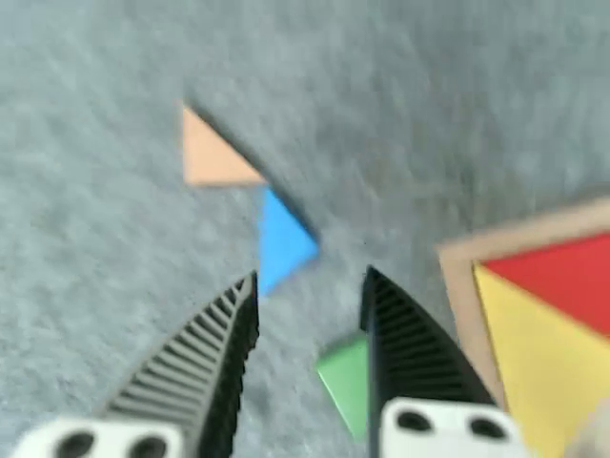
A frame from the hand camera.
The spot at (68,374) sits 20.5 cm from the camera.
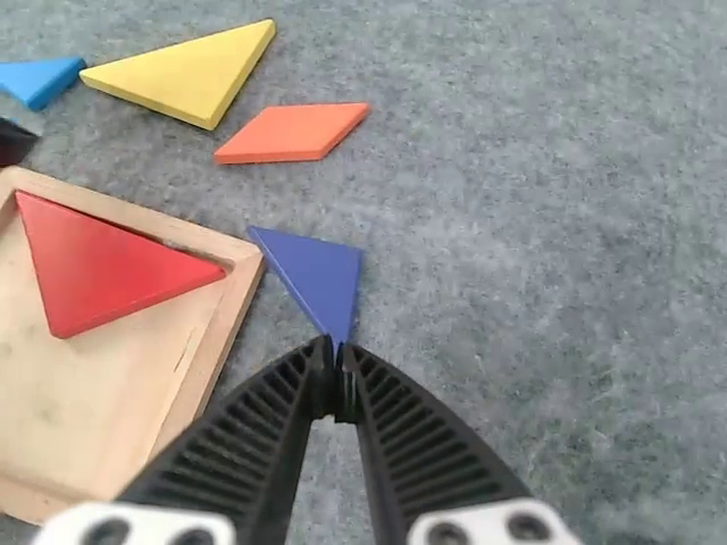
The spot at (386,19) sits 27.4 cm from the camera.
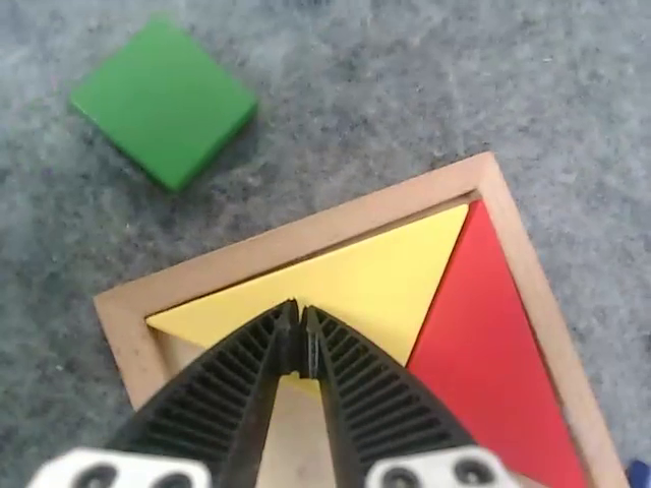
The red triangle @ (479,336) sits 15.4 cm from the camera.
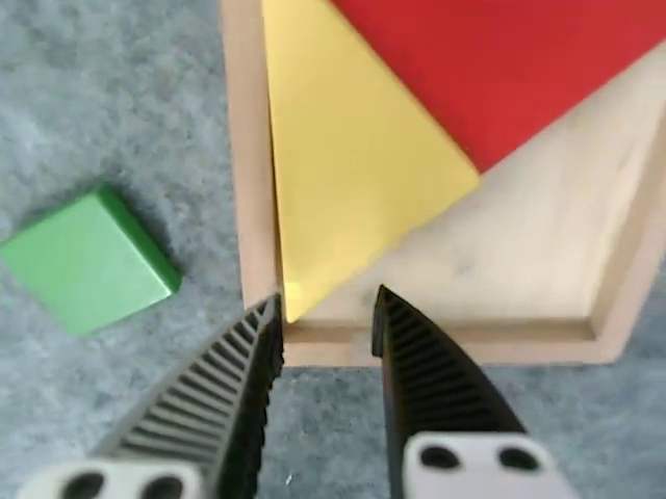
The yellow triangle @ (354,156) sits 11.2 cm from the camera.
